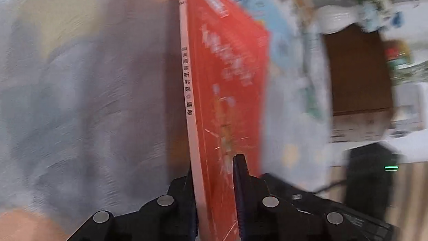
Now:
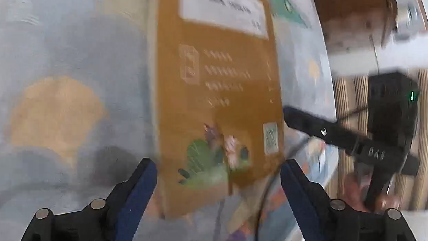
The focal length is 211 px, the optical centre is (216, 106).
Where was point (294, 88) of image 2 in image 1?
[306, 165]
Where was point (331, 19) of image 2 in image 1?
[339, 112]
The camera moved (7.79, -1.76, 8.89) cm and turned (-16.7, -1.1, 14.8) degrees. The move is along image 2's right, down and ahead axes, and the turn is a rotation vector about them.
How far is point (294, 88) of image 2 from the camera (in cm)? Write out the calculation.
Match in image 1: (306, 165)
Lens distortion: too large to triangulate
Estimated depth ≈ 27.5 cm
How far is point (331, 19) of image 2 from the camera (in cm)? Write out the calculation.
Match in image 1: (339, 112)
Lens distortion: too large to triangulate
Estimated depth ≈ 48.4 cm
